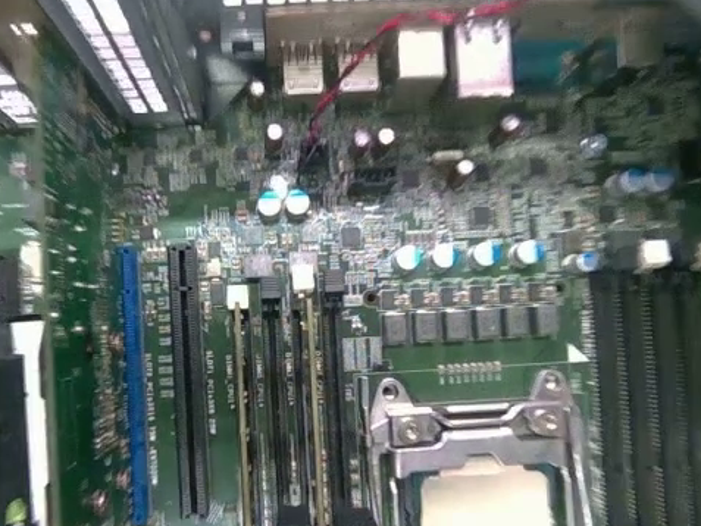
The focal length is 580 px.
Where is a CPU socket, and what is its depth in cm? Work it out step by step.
Location: (479, 494)
Edge pixels: (369, 498), (588, 488)
Span in the image = √((588 - 369)² + (498 - 488)²) = 219 px
Physical span ≈ 7.5 cm
Depth = focal length · physical span / span in the image = 580 · 7.5 / 219 = 19.9 cm
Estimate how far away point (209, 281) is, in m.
0.20
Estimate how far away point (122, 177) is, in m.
0.20
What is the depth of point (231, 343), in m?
0.20
